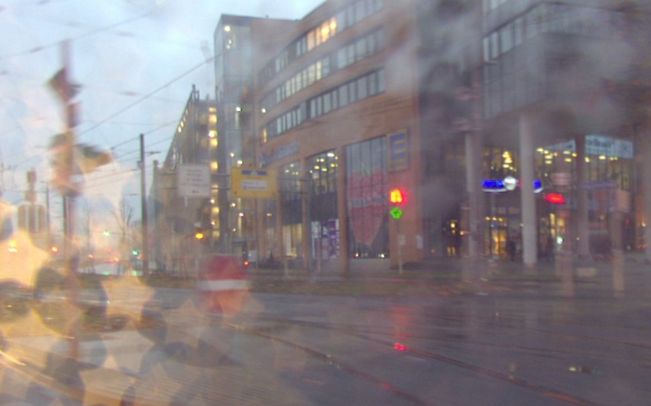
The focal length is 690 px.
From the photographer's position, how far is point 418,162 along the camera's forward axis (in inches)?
2043

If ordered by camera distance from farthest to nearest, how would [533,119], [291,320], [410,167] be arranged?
[410,167]
[533,119]
[291,320]

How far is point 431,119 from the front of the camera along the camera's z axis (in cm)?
5507

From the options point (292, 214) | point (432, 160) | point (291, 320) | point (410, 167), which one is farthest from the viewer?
point (432, 160)

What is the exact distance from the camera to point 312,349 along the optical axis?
1157cm

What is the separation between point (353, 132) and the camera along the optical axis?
58586 mm

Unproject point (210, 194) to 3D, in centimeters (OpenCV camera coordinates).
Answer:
(-767, -51, 4768)

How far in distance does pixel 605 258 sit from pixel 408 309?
1318 inches

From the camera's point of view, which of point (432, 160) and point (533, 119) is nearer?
point (533, 119)

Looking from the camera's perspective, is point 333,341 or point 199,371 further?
point 199,371

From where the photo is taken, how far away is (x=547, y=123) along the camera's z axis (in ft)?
154

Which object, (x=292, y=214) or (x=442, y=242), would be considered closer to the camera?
(x=292, y=214)

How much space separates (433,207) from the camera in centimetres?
5434

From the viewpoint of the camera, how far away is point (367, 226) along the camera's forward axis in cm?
5719

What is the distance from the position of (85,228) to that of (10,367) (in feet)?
175

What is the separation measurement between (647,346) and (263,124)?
233 feet

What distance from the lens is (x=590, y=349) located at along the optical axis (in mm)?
10198

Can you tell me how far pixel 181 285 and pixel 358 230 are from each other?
71.2 ft

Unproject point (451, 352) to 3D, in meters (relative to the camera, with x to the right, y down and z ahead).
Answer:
(1.93, 2.22, 10.32)

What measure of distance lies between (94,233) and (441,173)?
98.4ft

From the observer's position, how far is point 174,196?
46.7 meters

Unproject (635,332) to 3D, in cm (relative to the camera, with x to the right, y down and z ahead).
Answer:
(558, 226, 1200)

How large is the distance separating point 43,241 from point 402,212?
103ft
